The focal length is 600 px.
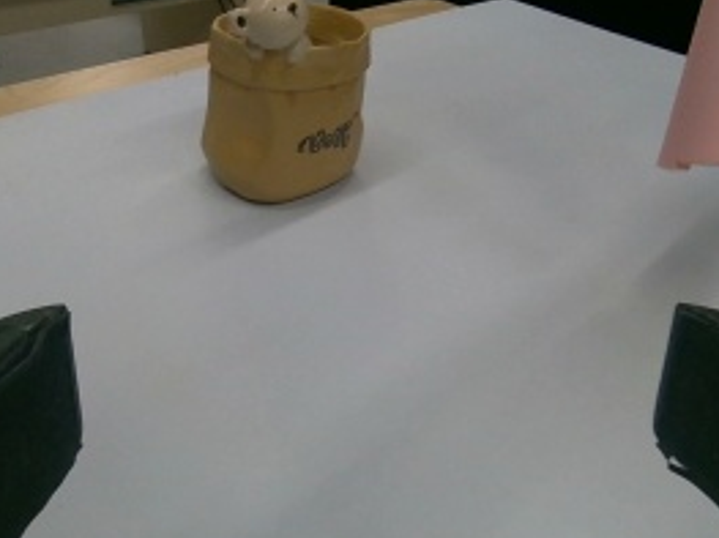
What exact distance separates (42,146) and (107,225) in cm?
9.3

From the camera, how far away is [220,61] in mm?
272

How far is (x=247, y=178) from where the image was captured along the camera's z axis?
0.292 metres

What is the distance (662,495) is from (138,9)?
5.192ft

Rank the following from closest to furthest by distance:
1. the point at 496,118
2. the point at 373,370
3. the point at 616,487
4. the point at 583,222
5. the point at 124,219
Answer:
the point at 616,487 < the point at 373,370 < the point at 124,219 < the point at 583,222 < the point at 496,118

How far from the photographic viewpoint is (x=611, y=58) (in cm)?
53.3

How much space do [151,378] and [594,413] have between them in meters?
0.161

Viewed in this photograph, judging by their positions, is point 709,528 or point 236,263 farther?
point 236,263

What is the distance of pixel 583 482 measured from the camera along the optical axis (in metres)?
0.198

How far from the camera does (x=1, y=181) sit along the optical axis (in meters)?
0.294

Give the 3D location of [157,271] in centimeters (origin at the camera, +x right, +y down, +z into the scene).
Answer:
(-8.9, 0.1, 25.4)

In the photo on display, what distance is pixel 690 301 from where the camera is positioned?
280 millimetres

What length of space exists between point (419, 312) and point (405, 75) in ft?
0.871

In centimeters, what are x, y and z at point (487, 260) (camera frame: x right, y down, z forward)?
(5.9, -0.4, 28.6)

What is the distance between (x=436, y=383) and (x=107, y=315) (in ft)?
0.432

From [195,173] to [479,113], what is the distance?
20.5 cm

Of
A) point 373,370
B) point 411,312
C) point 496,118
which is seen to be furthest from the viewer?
point 496,118

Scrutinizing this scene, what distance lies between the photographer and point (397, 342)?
238 millimetres

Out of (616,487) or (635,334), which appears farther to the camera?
(635,334)

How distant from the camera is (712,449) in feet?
0.279

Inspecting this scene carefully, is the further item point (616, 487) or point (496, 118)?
point (496, 118)

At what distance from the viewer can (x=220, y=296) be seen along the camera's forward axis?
246mm

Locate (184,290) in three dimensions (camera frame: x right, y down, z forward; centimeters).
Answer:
(-7.5, 0.9, 24.7)
